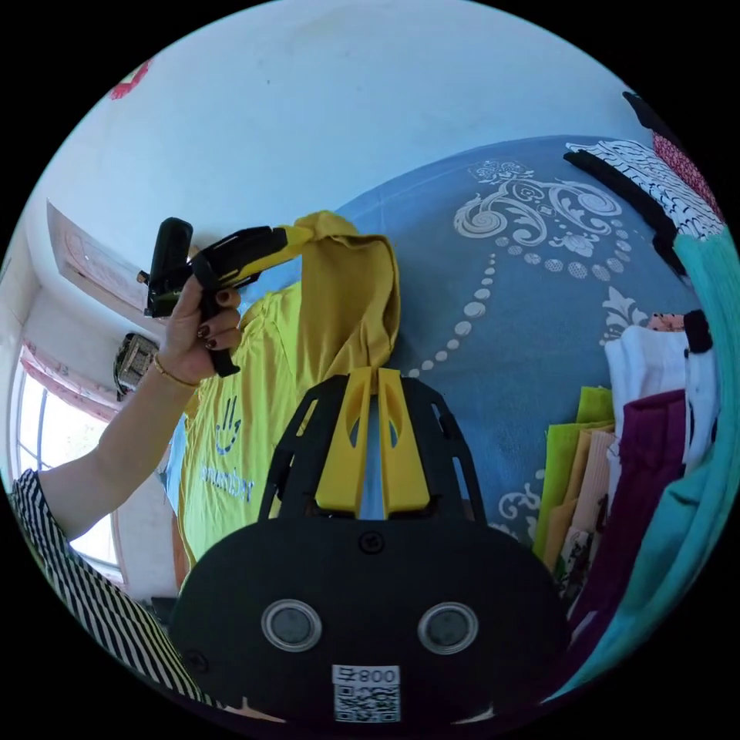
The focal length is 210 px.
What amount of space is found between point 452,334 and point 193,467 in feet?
2.690

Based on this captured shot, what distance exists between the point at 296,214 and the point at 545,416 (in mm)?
891

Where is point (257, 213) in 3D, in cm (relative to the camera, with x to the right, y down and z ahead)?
(-42.9, -61.9, 61.1)

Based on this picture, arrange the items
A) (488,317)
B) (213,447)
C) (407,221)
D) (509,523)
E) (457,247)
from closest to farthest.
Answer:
(509,523) < (488,317) < (457,247) < (407,221) < (213,447)

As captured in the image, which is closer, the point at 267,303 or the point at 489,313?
the point at 489,313

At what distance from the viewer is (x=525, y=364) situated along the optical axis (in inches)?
6.60

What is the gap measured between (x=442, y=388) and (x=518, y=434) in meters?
0.085

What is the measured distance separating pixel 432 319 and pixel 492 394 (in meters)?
0.113

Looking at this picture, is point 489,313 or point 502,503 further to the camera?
point 489,313

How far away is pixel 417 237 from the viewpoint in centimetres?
31.4

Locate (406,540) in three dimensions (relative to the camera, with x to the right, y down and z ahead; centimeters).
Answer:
(0.9, 4.1, 4.5)

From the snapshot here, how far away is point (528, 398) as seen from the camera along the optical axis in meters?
0.157

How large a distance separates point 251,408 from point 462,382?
40.7 cm

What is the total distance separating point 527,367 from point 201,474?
30.06 inches

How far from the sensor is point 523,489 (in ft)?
0.437

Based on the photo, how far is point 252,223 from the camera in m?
0.652

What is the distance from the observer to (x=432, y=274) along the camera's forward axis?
268mm

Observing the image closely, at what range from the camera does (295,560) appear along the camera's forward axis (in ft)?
0.128

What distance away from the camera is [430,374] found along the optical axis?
0.727 ft

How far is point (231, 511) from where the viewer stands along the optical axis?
0.340 m

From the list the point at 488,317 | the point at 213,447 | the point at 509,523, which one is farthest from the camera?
the point at 213,447

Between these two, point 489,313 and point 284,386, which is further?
point 284,386

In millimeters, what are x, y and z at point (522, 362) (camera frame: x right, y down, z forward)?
(141, -13, 170)
